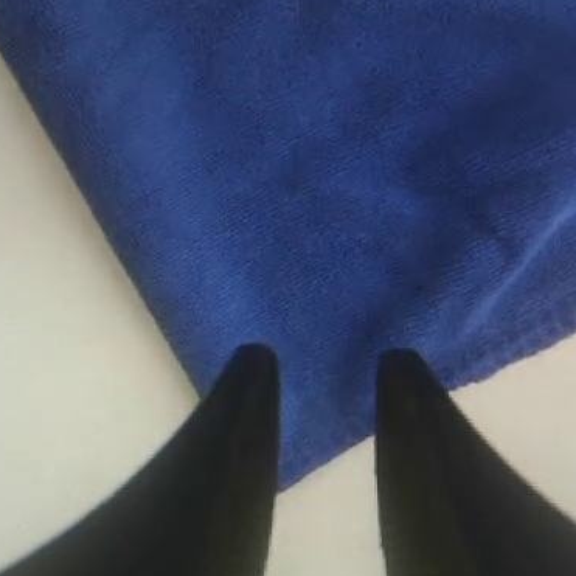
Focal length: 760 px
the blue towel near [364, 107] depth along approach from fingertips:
8 cm
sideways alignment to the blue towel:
right: 1 cm
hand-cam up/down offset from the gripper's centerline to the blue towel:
up: 3 cm
